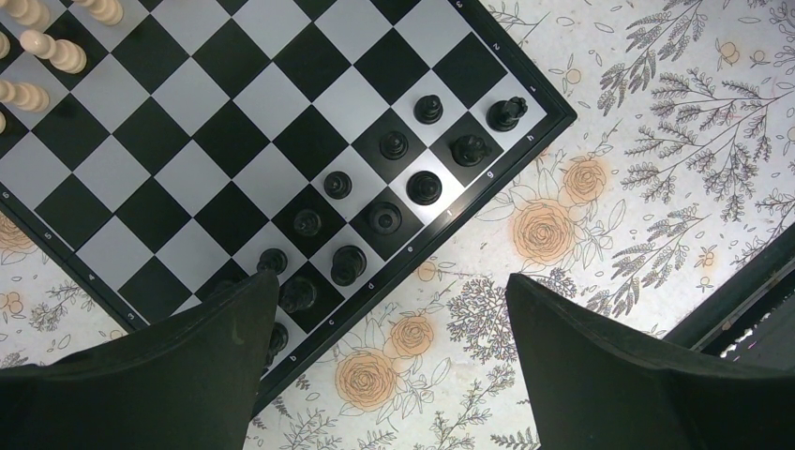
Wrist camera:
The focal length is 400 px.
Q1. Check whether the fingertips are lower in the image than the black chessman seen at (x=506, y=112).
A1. yes

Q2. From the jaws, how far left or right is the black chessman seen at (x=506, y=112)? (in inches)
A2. 2.3 in right

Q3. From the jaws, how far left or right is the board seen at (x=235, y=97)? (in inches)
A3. 3.5 in left

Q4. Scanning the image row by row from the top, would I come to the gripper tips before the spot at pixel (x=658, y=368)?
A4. yes

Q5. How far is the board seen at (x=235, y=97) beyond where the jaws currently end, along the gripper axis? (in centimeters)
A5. 12.0 cm

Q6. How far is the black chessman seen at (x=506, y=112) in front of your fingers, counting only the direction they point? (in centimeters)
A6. 10.0 cm

